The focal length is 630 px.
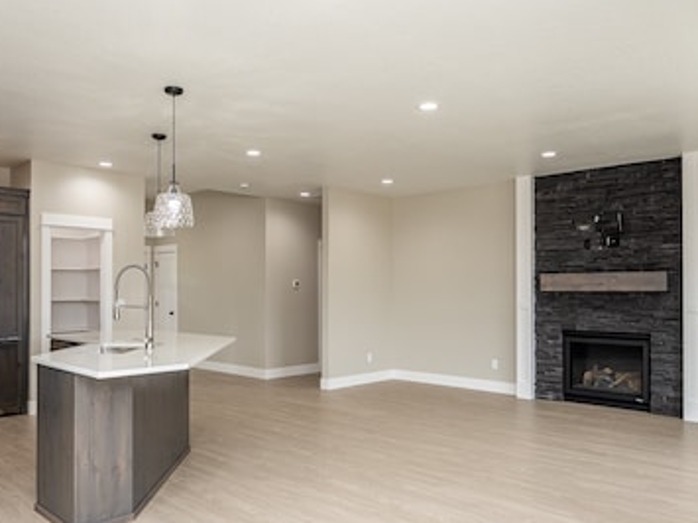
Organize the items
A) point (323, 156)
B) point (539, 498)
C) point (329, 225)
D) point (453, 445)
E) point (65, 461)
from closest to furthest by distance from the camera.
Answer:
1. point (65, 461)
2. point (539, 498)
3. point (453, 445)
4. point (323, 156)
5. point (329, 225)

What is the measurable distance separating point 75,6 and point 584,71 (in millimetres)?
2923

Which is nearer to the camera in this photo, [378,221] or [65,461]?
[65,461]

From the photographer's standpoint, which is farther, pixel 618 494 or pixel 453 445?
pixel 453 445

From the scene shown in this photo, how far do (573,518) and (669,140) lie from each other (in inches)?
147

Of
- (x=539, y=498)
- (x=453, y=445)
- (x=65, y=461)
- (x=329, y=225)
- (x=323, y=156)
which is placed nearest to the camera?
(x=65, y=461)

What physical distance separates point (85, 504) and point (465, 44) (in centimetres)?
325

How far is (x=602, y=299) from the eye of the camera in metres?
7.14

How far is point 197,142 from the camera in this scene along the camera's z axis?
18.6 ft

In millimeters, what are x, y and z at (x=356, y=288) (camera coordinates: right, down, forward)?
(91, 363, 8488)

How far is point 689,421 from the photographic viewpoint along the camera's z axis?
20.8ft

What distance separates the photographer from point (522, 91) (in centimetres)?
434

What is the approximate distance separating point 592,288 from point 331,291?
3.09 meters

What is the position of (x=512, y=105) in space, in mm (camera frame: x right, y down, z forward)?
(1178, -1134, 4668)

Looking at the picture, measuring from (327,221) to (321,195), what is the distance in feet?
2.32

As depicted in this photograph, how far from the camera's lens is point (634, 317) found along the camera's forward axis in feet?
22.7

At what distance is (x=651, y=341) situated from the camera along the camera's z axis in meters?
6.77

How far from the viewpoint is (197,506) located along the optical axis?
3745 mm

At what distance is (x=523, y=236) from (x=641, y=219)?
51.0 inches

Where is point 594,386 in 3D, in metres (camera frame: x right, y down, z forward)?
(2.75, 1.41, 7.22)

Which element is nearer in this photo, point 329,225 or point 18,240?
point 18,240

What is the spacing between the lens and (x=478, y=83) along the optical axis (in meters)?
4.17

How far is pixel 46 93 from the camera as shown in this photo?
13.8 feet
